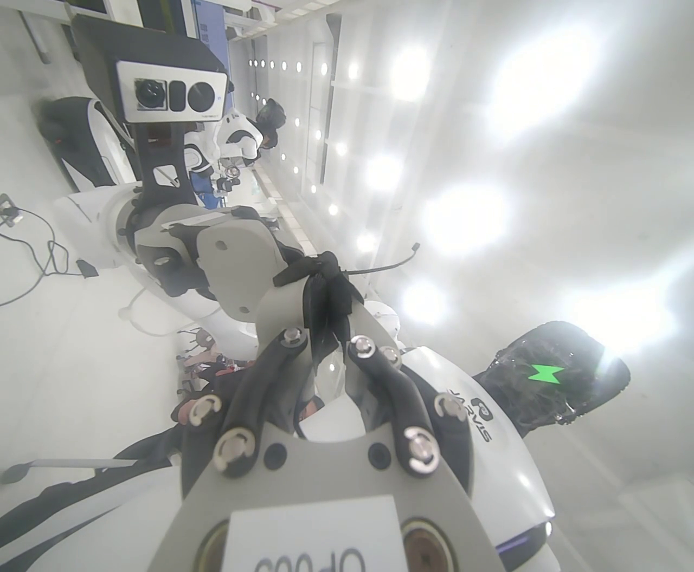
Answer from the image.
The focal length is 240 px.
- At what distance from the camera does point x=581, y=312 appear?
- 8.6 ft
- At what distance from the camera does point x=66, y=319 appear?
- 4.5 ft
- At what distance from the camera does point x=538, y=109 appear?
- 9.0 ft
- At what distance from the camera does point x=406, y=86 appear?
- 13.2 ft
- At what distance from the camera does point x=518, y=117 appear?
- 9.5 ft
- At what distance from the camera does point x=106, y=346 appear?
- 5.6 ft
